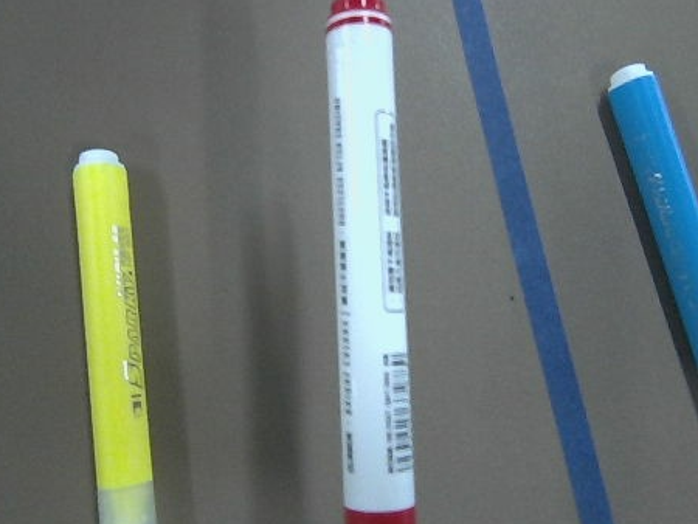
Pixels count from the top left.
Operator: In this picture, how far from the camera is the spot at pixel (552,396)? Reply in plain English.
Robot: The distance from the camera to the spot at pixel (552,396) is 226 mm.
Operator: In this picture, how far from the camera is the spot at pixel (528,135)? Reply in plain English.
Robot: The distance from the camera to the spot at pixel (528,135) is 239 mm.
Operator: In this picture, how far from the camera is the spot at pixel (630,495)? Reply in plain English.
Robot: The distance from the camera to the spot at pixel (630,495) is 224 mm.
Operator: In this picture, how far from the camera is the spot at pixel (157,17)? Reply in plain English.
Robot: The distance from the camera to the spot at pixel (157,17) is 235 mm.
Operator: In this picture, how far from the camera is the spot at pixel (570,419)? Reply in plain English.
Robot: The distance from the camera to the spot at pixel (570,419) is 225 mm.
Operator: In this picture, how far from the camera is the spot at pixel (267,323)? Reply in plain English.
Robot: The distance from the camera to the spot at pixel (267,323) is 222 mm.
